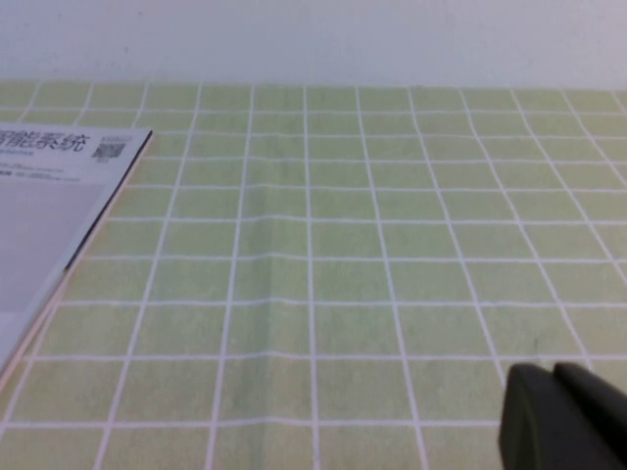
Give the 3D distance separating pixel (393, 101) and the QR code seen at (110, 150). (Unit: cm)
About 25.6 cm
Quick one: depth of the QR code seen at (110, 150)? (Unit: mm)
About 467 mm
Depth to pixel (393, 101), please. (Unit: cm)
About 55.4 cm
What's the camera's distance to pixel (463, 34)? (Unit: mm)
About 548 mm
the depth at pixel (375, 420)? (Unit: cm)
About 28.9 cm
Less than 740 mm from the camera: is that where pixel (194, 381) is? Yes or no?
Yes
